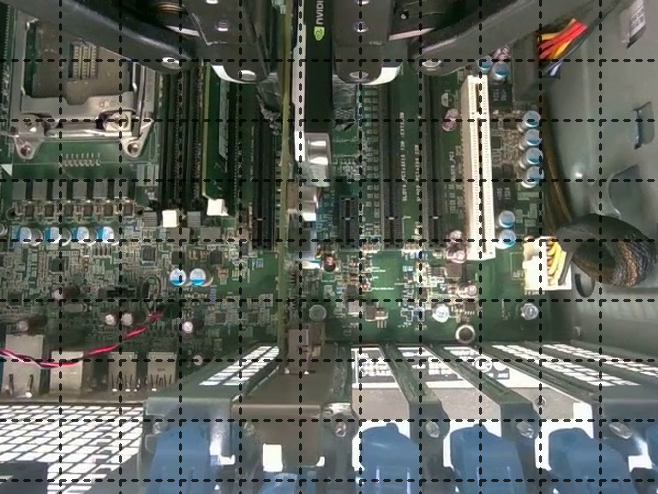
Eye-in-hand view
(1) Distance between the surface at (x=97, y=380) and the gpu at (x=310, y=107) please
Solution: Approximately 0.151 meters.
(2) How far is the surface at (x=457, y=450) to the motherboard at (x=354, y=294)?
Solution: Approximately 0.122 meters.
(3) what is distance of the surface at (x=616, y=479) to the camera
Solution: Approximately 0.081 meters.
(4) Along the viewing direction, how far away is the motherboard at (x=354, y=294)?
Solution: Approximately 0.207 meters.
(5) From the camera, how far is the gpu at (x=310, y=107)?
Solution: Approximately 0.135 meters.
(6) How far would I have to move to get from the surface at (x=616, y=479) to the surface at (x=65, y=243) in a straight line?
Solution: Approximately 0.232 meters.
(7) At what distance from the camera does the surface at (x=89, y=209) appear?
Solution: Approximately 0.215 meters.
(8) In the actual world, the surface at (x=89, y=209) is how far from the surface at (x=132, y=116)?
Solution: Approximately 0.051 meters.
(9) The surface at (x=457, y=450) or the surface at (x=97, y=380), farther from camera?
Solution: The surface at (x=97, y=380).
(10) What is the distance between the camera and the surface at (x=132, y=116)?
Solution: Approximately 0.216 meters.
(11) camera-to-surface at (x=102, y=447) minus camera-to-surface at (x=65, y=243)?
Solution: Approximately -0.088 meters.
